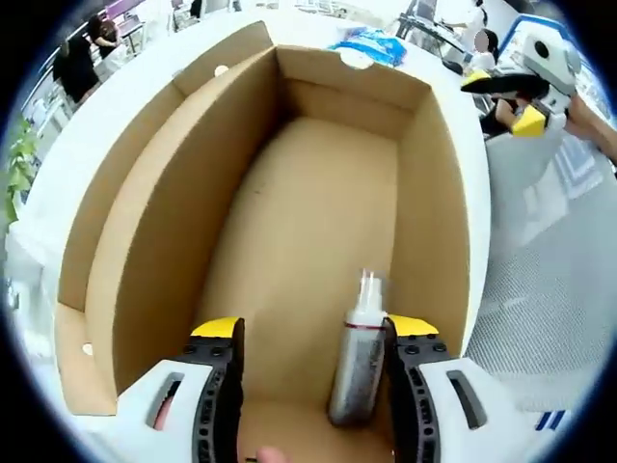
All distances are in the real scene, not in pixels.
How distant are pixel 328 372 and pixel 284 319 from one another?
5.6 cm

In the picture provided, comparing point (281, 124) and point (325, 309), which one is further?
point (281, 124)

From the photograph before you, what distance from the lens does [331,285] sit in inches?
6.02

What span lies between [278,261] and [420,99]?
200 mm

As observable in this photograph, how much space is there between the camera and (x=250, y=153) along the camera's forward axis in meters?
0.173

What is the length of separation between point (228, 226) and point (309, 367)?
130mm

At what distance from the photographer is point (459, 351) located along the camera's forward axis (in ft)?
0.209

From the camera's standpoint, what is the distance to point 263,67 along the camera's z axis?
130 millimetres

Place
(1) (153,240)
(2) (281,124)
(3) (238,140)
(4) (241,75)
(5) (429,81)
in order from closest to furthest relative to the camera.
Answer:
(1) (153,240), (4) (241,75), (3) (238,140), (2) (281,124), (5) (429,81)

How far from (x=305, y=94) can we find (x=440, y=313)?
22.1cm

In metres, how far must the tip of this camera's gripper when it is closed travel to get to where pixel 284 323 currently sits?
0.032

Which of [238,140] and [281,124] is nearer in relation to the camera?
[238,140]

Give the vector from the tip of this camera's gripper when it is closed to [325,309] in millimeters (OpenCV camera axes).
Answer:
(10, 10, 22)

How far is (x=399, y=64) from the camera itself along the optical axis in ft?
1.075

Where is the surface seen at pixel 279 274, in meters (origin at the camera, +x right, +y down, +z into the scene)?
(-0.028, 0.034, 0.151)

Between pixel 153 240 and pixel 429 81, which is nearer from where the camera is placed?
pixel 153 240

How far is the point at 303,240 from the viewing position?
0.162m

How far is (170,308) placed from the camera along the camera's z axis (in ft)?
0.323

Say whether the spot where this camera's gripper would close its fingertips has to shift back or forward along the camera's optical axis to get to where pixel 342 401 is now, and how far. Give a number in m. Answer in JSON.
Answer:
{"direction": "back", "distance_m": 0.025}

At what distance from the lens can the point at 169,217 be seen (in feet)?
0.299

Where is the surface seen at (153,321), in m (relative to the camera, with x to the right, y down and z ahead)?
(-0.095, 0.054, 0.082)

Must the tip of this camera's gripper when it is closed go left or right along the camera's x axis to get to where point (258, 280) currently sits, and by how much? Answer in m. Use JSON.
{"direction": "left", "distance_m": 0.041}

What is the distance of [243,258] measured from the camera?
151mm

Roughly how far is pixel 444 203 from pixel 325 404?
6.83 inches

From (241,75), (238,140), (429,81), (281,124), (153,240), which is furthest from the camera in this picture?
(429,81)

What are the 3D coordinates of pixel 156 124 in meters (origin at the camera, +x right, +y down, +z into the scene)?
(-0.191, -0.125, 0.162)

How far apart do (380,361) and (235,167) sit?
18.4 centimetres
